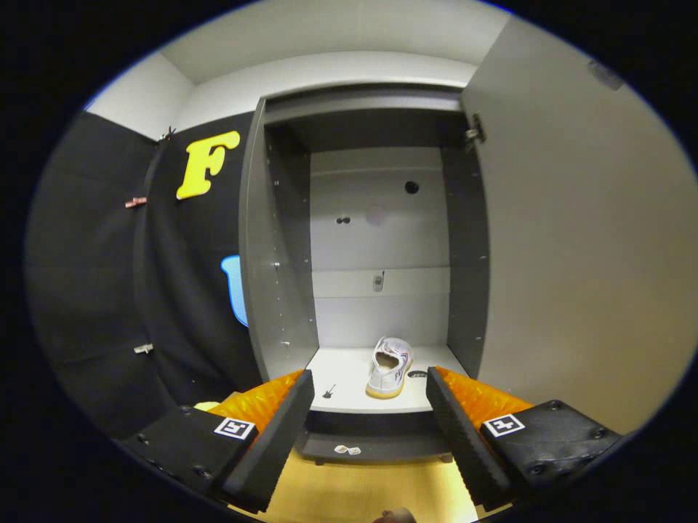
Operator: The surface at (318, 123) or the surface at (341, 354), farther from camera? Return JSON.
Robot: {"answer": "surface at (341, 354)"}
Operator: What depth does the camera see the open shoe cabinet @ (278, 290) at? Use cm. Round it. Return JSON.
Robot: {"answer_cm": 40}
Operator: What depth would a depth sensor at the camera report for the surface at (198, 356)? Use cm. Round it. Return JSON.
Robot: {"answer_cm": 70}
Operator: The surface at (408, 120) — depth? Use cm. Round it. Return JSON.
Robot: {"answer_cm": 35}
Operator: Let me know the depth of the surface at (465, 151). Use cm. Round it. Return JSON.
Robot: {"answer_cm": 34}
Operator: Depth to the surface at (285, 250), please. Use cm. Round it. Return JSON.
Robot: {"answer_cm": 44}
